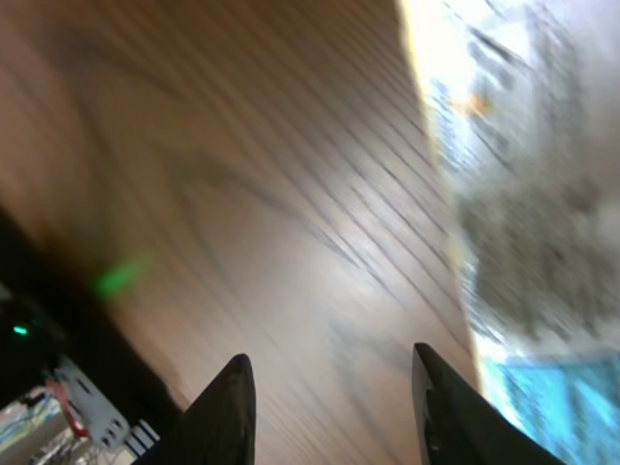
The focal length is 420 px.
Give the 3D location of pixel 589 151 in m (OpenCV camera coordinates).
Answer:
(0.080, -0.023, 0.116)

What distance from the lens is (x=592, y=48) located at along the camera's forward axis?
0.107 metres

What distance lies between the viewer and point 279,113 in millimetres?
163

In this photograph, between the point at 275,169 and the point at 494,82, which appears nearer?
the point at 494,82

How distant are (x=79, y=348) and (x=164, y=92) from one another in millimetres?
205

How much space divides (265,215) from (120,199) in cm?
10.1

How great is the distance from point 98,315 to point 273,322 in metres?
0.163

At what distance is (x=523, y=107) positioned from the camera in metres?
0.120

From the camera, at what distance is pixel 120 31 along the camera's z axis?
0.189 meters

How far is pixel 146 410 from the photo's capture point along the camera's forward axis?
295mm

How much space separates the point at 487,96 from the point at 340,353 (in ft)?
0.420

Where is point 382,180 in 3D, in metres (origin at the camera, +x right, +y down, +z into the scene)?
(0.027, -0.019, 0.152)

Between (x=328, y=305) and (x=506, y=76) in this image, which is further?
(x=328, y=305)

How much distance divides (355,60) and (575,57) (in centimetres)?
6.5

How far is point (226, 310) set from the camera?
0.228m

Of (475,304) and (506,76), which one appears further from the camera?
(475,304)

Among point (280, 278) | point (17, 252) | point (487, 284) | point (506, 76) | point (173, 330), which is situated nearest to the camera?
point (506, 76)

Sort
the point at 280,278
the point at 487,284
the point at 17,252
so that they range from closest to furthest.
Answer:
the point at 487,284 → the point at 280,278 → the point at 17,252

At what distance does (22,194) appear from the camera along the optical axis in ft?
0.960

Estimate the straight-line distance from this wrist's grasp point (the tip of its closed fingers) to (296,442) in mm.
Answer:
172

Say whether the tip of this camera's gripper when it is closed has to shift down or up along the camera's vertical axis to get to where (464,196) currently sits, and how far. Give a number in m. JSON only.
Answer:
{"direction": "up", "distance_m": 0.046}

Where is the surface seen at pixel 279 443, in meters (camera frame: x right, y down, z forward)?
(-0.018, 0.127, 0.252)

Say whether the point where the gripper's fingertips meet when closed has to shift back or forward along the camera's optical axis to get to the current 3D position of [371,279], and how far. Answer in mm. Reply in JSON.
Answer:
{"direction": "forward", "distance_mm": 77}

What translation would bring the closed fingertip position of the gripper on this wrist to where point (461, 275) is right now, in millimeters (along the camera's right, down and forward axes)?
(53, -19, 56)

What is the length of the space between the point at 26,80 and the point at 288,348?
0.686ft

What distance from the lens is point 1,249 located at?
1.024 ft

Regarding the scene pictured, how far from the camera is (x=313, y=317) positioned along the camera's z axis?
0.196 metres
